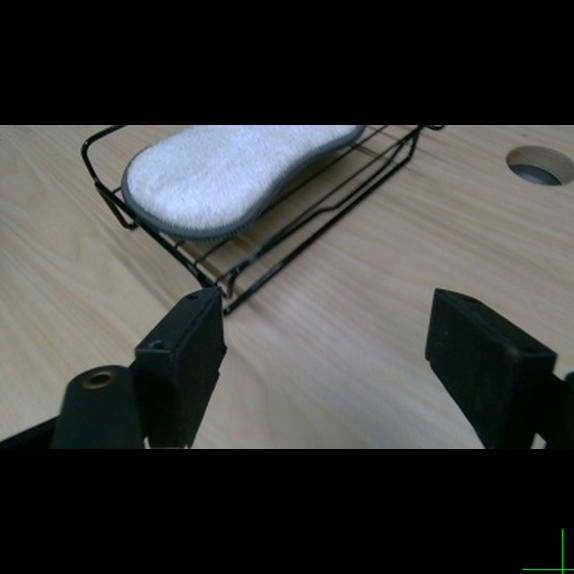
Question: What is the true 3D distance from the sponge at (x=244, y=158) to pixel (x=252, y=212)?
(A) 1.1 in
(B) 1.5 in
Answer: (B) 1.5 in

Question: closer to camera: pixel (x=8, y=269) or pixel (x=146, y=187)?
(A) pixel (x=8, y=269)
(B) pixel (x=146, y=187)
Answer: (B) pixel (x=146, y=187)

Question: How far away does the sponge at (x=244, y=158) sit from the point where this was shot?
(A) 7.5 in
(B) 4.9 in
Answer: (A) 7.5 in

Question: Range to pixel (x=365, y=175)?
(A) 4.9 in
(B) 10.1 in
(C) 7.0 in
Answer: (B) 10.1 in

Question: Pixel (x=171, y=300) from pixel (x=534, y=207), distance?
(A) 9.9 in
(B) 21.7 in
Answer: (A) 9.9 in

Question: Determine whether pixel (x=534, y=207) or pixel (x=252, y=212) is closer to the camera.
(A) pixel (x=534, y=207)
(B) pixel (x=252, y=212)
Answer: (B) pixel (x=252, y=212)

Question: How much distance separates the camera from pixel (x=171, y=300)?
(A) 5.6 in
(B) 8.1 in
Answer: (B) 8.1 in

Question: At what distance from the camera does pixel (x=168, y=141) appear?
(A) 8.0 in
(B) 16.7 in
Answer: (A) 8.0 in

